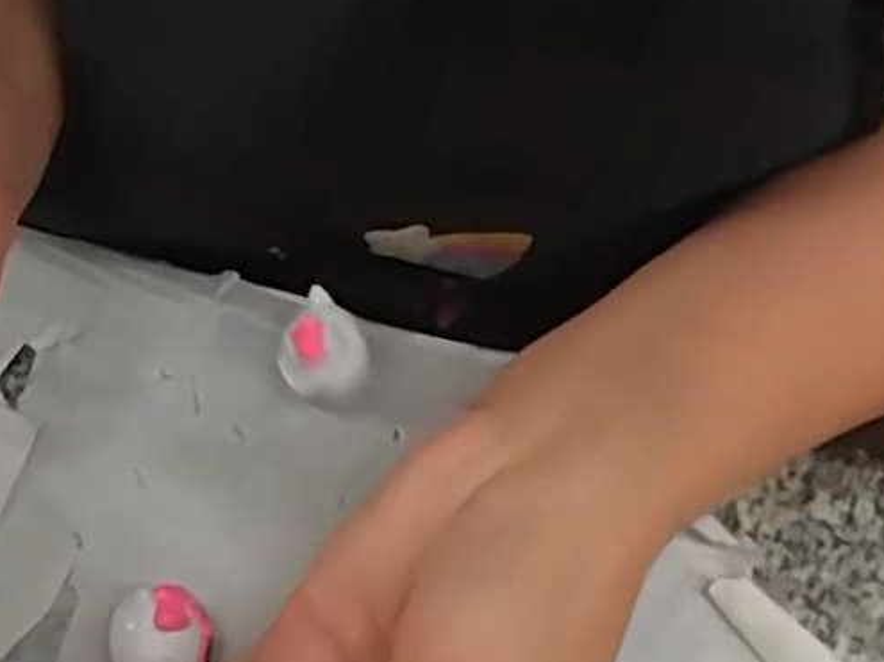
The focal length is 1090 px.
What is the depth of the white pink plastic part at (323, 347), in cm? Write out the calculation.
Endpoints: (289, 322), (361, 387)
Real size: about 2.4 cm
Size in pixels = sqrt((361 - 289)^2 + (387 - 322)^2) = 97 px
Depth = focal length * real size / size in pixels = 1090 * 2.4 / 97 = 27.0 cm
